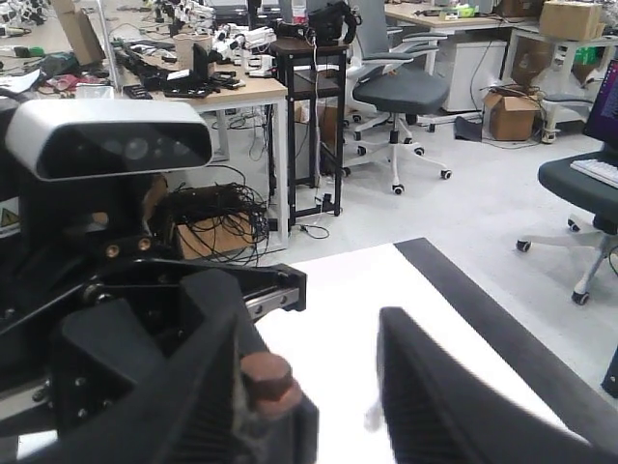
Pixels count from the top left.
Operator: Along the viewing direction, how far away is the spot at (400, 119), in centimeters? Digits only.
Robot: 281.3
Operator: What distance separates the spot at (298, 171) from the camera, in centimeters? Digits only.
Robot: 255.5
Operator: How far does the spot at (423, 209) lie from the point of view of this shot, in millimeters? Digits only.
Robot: 2393
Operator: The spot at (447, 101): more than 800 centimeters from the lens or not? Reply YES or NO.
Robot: NO
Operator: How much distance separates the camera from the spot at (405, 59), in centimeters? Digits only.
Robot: 237.6
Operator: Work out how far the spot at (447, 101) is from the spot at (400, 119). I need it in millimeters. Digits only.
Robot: 835
